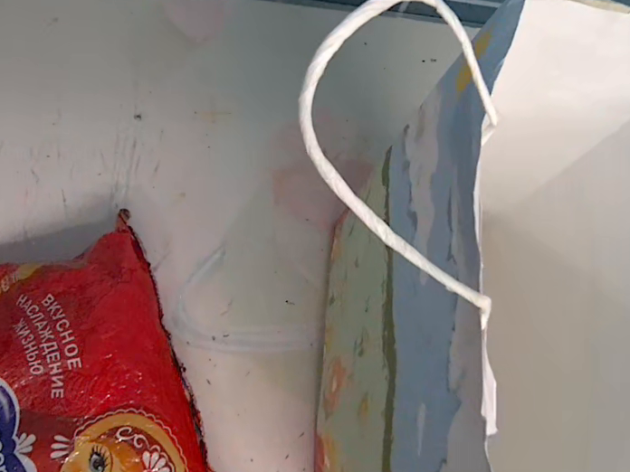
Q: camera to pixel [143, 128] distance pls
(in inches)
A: Pixel [143, 128] sits 19.0 inches from the camera.
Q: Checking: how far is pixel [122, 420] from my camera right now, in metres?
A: The depth of pixel [122, 420] is 0.353 metres.
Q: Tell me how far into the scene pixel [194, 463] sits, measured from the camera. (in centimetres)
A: Pixel [194, 463] sits 36.9 centimetres from the camera.
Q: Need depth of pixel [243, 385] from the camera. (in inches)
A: Pixel [243, 385] sits 17.2 inches from the camera.
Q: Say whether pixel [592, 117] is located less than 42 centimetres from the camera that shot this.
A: Yes.
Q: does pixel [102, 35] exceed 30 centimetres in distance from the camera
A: Yes.
